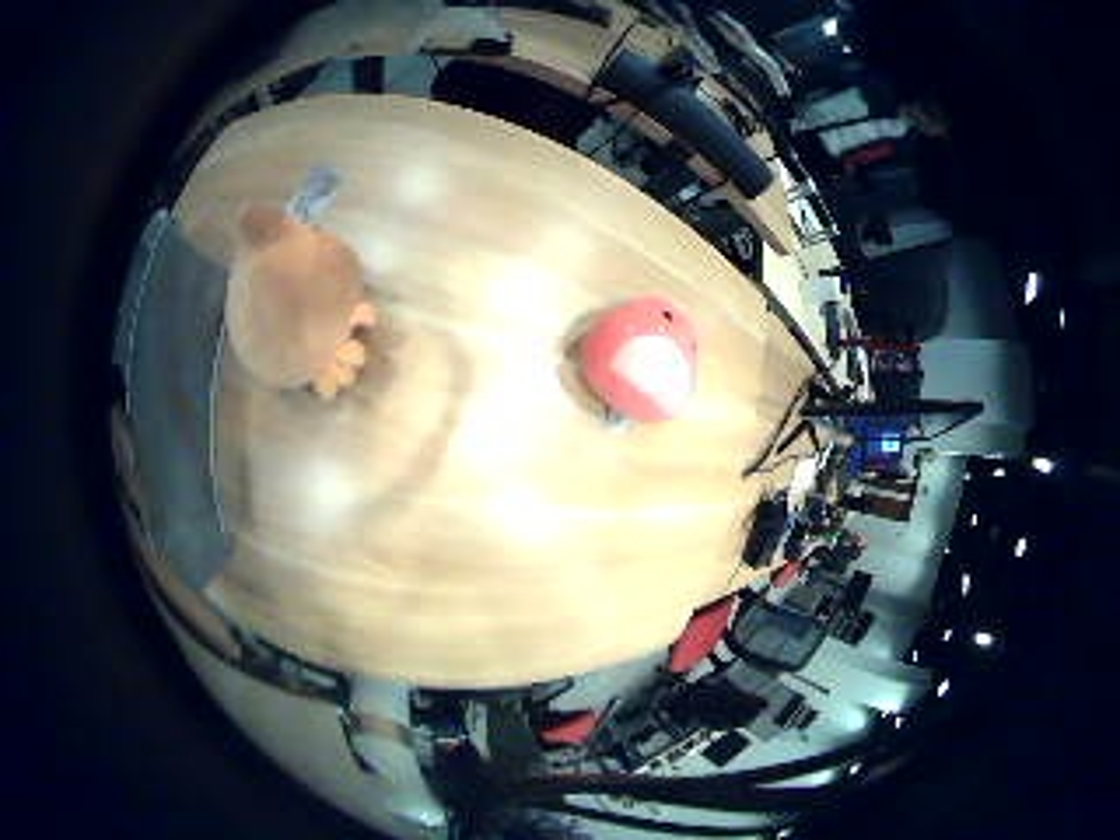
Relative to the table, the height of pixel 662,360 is 89 mm.
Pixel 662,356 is 89 mm above the table.
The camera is 252 mm above the table.
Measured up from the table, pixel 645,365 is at 84 mm.
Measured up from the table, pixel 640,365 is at 83 mm.
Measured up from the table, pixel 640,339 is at 83 mm.
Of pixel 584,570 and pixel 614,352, pixel 614,352 is higher.
